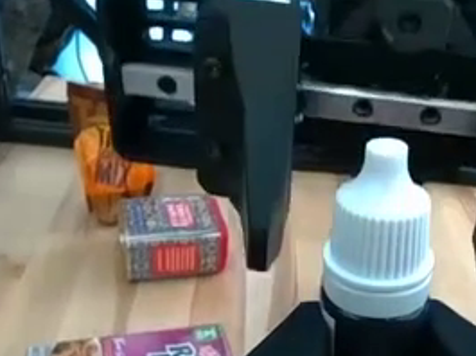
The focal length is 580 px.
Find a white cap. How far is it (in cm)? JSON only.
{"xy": [378, 252], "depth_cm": 8.5}
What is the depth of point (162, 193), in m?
0.592
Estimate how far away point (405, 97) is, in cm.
17.2
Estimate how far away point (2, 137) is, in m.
0.618
